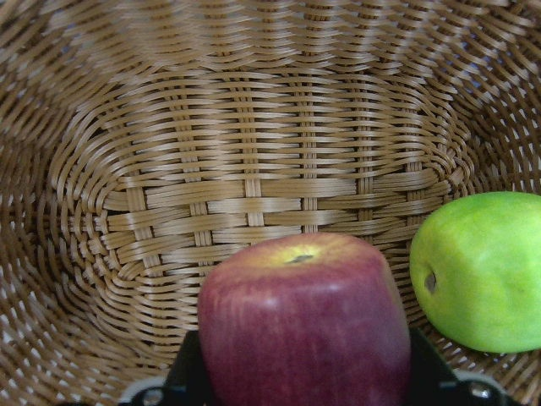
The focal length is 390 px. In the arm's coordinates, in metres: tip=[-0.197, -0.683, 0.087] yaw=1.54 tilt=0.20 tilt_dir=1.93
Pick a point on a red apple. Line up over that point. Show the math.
Red apple: pixel (304, 331)
Spot straight below the gripper: (301, 344)
Gap right in the image ≈ -0.008 m
Gap up in the image ≈ 0.019 m
Image right, in the arm's axes = (cos(yaw), sin(yaw)) = (cos(1.54), sin(1.54)) = (0.031, 1.000)
Image up, in the arm's axes = (-sin(yaw), cos(yaw)) = (-1.000, 0.031)
Move = gap right · image right + gap up · image up = -0.008 · (0.031, 1.000) + 0.019 · (-1.000, 0.031) = (-0.019, -0.007) m
Goal = tip + move = (-0.197, -0.683) + (-0.019, -0.007) = (-0.216, -0.690) m
Length of the move = √((-0.019)² + (-0.007)²) = 0.02025 m
Lined up before the move (within 0.02 m)? 0.02025 ≥ 0.02, so no
